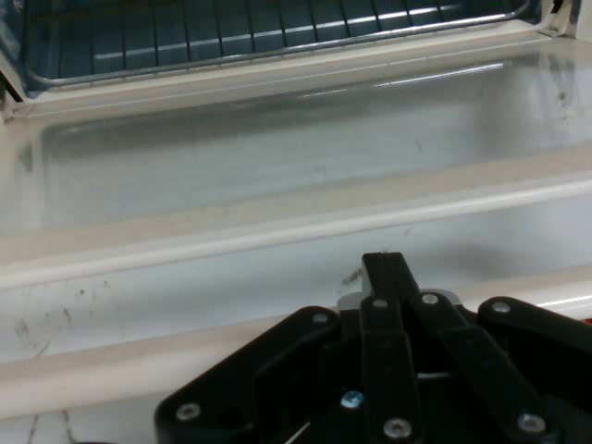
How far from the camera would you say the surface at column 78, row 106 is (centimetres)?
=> 43.5
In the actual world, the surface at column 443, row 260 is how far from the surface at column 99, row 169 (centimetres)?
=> 26.8
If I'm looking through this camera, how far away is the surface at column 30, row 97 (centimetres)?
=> 41.9
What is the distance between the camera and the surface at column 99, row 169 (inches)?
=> 17.2
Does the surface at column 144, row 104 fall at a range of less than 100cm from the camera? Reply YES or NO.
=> YES
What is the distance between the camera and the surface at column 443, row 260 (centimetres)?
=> 39.4
